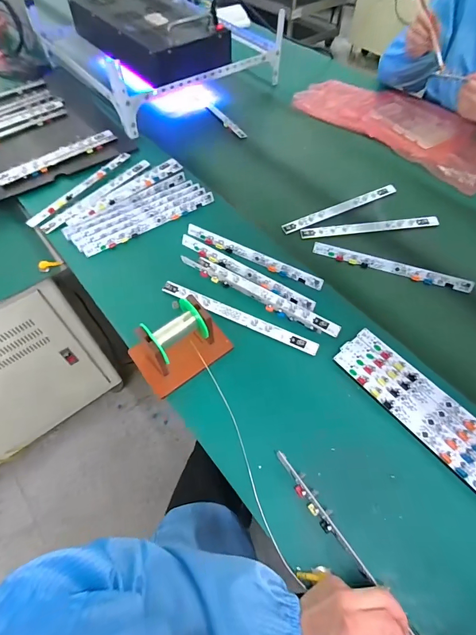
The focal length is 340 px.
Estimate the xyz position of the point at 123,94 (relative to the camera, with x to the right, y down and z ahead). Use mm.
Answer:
(-267, -517, 779)

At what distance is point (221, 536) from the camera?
542 mm

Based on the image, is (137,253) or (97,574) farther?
(137,253)

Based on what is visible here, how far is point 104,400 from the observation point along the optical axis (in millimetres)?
1206

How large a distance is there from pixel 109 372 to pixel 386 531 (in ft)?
3.053

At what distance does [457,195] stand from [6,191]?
1021mm

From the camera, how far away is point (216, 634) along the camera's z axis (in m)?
0.313

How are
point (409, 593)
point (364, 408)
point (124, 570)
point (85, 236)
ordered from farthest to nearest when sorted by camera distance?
1. point (85, 236)
2. point (364, 408)
3. point (409, 593)
4. point (124, 570)

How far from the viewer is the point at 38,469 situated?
1075 mm

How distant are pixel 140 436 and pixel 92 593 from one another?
0.935 meters

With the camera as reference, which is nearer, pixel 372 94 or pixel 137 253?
pixel 137 253

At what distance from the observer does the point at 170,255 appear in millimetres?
694

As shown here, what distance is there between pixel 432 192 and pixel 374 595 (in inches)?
31.56

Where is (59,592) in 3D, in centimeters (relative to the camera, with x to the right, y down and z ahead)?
(-16.7, 25.7, 31.4)

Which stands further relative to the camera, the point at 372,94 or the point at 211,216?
the point at 372,94

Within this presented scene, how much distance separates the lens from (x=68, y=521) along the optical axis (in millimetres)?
1069

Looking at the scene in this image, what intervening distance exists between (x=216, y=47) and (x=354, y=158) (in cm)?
45.2

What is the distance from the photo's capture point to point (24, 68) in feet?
3.429

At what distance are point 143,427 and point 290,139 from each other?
41.32 inches

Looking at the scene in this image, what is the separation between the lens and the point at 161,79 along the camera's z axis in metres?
0.814

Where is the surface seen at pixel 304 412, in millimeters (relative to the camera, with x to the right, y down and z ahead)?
(97, 141, 496)

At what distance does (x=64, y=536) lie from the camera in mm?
1049

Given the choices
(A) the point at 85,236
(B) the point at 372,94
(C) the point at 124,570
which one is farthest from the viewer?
(B) the point at 372,94
